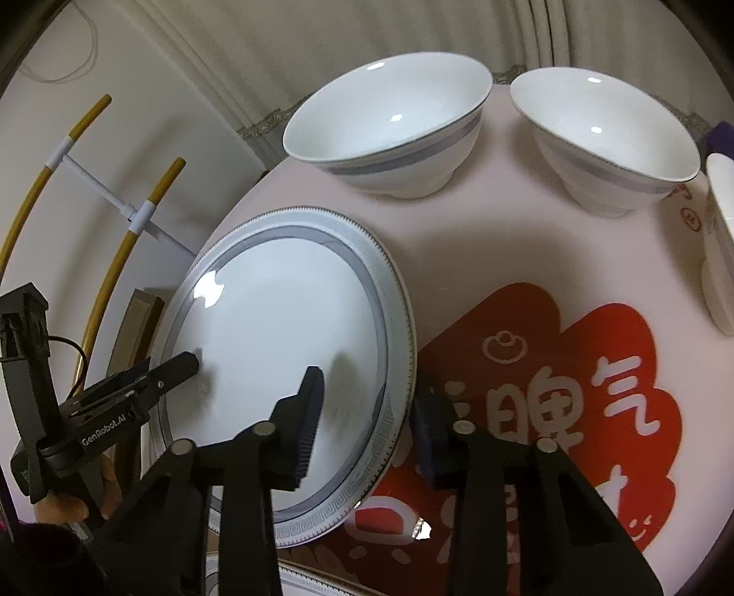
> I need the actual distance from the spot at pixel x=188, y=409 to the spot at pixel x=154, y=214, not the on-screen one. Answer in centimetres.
136.7
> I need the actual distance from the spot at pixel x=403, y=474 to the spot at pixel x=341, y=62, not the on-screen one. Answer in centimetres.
115.2
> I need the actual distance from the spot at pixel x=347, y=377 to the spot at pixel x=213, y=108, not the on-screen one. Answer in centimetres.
171.9
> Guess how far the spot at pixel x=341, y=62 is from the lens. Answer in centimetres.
75.6
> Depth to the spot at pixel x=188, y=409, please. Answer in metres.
0.156
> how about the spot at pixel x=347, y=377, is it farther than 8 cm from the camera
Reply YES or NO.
YES.
